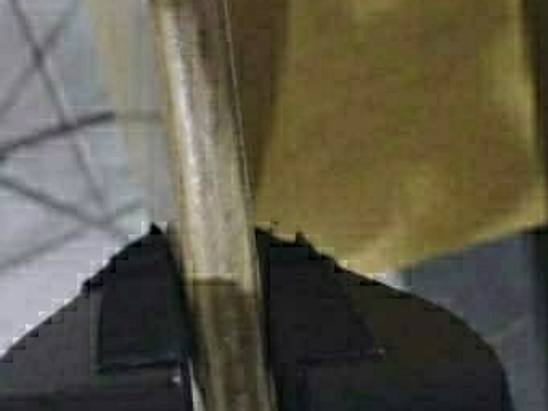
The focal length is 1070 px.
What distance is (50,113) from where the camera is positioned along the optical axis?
36.64 inches

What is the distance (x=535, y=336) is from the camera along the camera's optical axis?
1.29m

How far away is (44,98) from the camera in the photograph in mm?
923

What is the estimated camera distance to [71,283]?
3.294 ft

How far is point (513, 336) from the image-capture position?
1.29 meters

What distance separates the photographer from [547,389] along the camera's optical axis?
1.35 metres

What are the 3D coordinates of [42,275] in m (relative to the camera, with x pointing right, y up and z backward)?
(-0.213, -0.065, -0.992)

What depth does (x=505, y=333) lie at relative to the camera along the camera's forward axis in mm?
1278

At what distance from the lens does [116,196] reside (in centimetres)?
98.9

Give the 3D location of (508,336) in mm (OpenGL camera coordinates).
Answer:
(285, -159, -1283)

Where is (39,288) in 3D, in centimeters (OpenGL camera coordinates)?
(-21.7, -7.7, -99.6)

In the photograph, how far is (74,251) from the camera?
993mm
